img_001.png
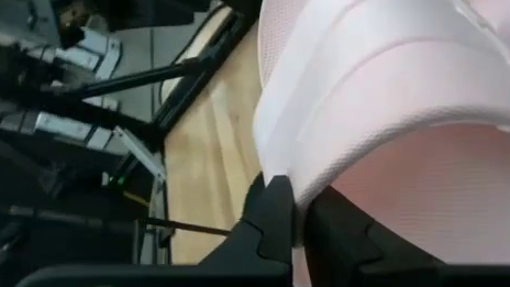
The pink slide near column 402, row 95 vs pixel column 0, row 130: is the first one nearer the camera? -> Yes
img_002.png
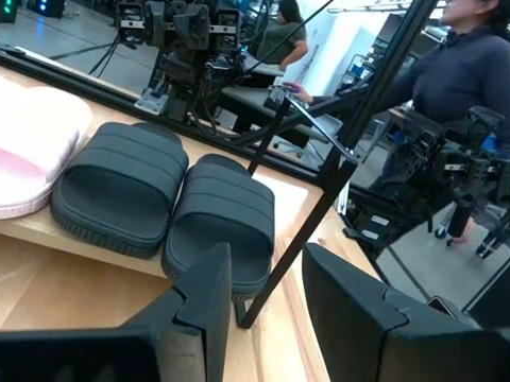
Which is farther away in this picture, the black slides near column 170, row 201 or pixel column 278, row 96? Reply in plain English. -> The farther one is pixel column 278, row 96.
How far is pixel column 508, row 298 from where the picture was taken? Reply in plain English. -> Depth: 2357 mm.
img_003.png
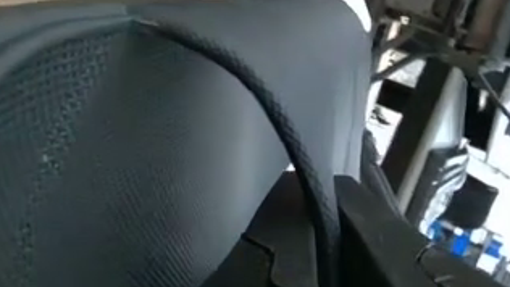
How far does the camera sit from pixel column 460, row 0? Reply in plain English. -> Estimated at 451 mm.
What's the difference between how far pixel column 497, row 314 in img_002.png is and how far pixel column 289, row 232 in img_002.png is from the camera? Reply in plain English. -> 1850 mm.
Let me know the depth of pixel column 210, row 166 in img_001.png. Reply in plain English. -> Close to 616 mm.
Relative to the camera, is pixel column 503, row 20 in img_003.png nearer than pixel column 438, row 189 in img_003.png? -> Yes
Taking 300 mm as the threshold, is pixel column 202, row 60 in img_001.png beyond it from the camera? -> Yes
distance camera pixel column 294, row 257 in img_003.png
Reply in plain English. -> I'd say 72 mm.
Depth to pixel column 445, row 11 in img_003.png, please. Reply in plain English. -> About 462 mm.
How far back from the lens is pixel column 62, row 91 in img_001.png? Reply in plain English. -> It's about 662 mm away.
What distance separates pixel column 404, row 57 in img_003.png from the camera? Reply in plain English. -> Depth: 536 mm.
